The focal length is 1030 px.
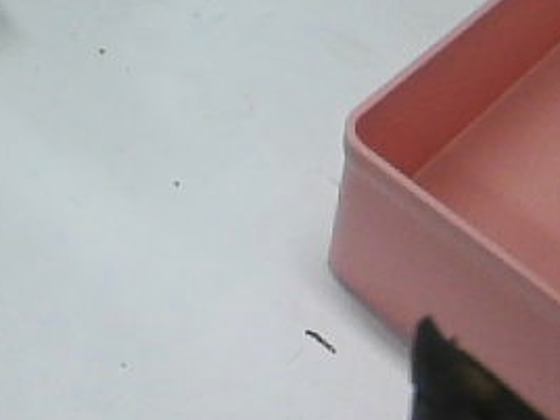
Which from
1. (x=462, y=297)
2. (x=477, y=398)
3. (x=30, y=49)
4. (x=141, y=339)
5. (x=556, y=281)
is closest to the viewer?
(x=477, y=398)

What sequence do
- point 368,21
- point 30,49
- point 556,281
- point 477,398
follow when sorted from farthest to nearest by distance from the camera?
1. point 368,21
2. point 30,49
3. point 556,281
4. point 477,398

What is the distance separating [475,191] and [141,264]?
16.6 centimetres

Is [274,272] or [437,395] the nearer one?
[437,395]

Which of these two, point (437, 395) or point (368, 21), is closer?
point (437, 395)

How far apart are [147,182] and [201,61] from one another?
8.4 cm

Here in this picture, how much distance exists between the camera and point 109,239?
47.2 cm

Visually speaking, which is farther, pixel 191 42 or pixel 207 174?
pixel 191 42

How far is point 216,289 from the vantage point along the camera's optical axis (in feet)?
1.532

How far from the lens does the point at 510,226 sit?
50.2cm

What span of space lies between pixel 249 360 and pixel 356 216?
0.081 meters

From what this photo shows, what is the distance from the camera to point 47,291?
1.485 feet

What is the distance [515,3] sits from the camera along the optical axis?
463 mm

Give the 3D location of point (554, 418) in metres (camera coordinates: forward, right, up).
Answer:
(0.421, 0.105, -0.080)

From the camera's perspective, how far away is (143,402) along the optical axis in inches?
17.04

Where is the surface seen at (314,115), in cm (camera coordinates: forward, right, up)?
(53.0, 1.8, 4.8)

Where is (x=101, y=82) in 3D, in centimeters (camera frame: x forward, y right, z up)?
(52.1, -9.2, 6.6)

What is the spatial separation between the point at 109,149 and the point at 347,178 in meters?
0.142

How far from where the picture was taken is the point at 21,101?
1.662 feet

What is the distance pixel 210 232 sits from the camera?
48.3cm

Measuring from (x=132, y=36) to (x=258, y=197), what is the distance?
4.65 inches

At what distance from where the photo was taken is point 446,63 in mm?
442

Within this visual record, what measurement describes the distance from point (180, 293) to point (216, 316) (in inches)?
0.76
